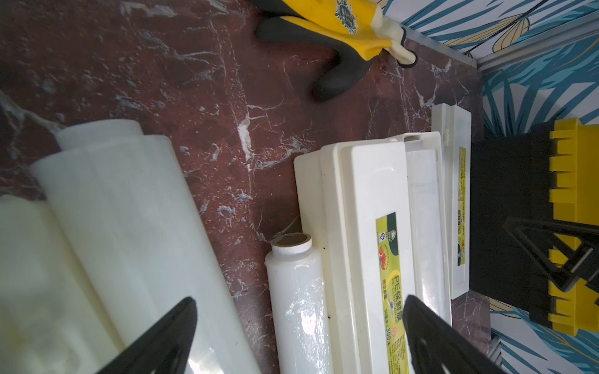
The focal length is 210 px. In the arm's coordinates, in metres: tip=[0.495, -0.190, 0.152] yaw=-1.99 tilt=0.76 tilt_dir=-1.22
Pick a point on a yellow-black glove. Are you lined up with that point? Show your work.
Yellow-black glove: at (346, 25)
Going straight down, the gripper lands at: (224, 246)
Gap right in the picture ≈ 0.132 m
Gap up in the picture ≈ 0.237 m
Picture right, in the arm's axes = (cos(yaw), sin(yaw)) = (cos(-1.99), sin(-1.99)) = (-0.407, -0.913)
Picture up, in the arm's axes = (-sin(yaw), cos(yaw)) = (0.913, -0.407)
Move = gap right × picture right + gap up × picture up = 0.132 × (-0.407, -0.913) + 0.237 × (0.913, -0.407) = (0.163, -0.217) m
New position = tip + move = (0.495, -0.190) + (0.163, -0.217) = (0.658, -0.407) m
Distance to move = √(0.163² + (-0.217)²) = 0.271 m
Lined up (within 0.02 m)? 0.271 ≥ 0.02, so no
